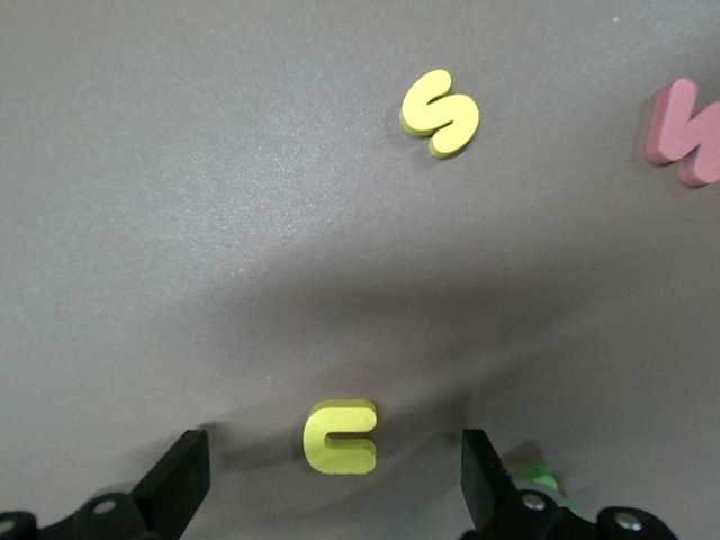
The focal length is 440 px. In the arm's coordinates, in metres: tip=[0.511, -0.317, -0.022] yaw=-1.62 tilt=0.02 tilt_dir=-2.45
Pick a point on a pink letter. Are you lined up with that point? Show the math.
Pink letter: pixel (686, 137)
Going straight down, the gripper lands at: (336, 439)
Offset right in the image ~ 0.114 m
Offset up in the image ~ 0.106 m
Image right, in the arm's axes = (cos(yaw), sin(yaw)) = (cos(-1.62), sin(-1.62)) = (-0.049, -0.999)
Image up, in the arm's axes = (-sin(yaw), cos(yaw)) = (0.999, -0.049)
Move = offset right * image right + offset up * image up = 0.114 * (-0.049, -0.999) + 0.106 * (0.999, -0.049) = (0.100, -0.119) m
Target = tip + move = (0.511, -0.317) + (0.100, -0.119) = (0.611, -0.436) m
Length of the move = sqrt(0.100**2 + (-0.119)**2) = 0.155 m
Lined up (within 0.02 m)? 0.155 >= 0.02, so no
